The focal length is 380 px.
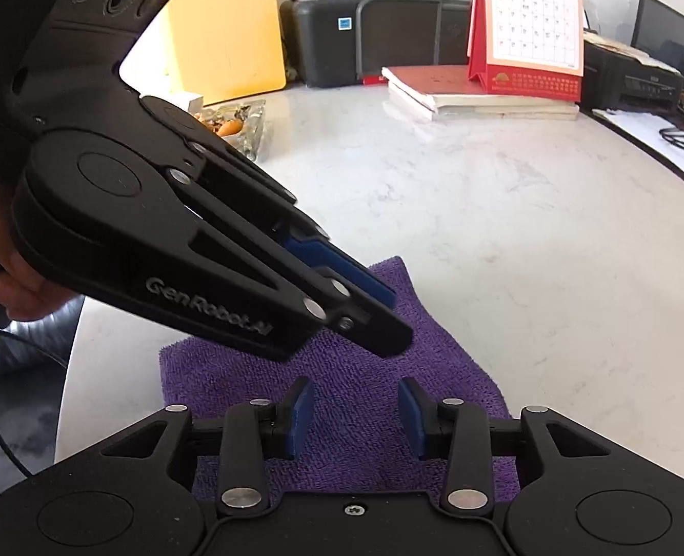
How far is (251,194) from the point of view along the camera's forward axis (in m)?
0.15

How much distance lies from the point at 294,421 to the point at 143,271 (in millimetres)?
51

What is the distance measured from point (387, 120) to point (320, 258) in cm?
36.8

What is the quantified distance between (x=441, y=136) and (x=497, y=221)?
0.575 ft

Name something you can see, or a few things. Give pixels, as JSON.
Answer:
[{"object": "glass dish", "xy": [236, 126]}]

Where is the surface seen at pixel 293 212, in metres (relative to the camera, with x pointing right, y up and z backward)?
(-0.020, 0.027, -0.158)

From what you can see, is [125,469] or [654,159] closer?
[125,469]

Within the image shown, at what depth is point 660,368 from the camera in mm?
174

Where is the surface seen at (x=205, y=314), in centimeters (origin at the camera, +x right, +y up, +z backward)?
(-3.5, -0.9, -9.3)

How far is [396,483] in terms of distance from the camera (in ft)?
0.43

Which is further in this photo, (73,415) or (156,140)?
(73,415)

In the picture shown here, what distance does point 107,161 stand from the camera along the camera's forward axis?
0.267 ft

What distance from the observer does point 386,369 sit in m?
0.18

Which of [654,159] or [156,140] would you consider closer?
[156,140]

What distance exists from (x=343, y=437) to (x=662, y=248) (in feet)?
1.05

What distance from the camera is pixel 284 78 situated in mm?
596

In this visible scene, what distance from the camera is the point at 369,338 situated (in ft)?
0.50

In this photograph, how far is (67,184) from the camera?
0.210 ft
